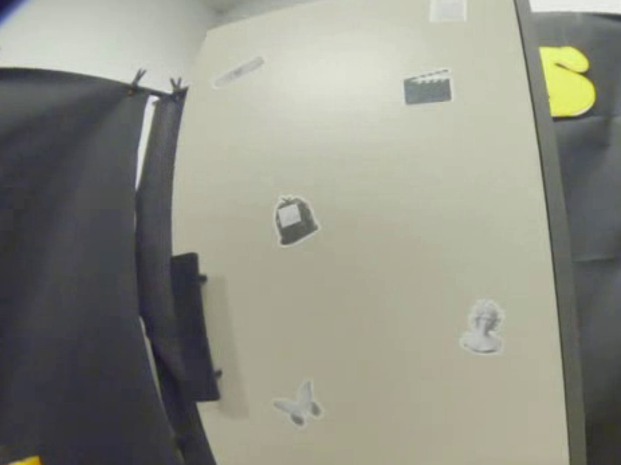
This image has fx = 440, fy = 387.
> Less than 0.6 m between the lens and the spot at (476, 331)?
Yes.
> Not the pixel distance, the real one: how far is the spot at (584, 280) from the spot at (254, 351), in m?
0.606
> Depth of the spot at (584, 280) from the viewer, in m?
0.646
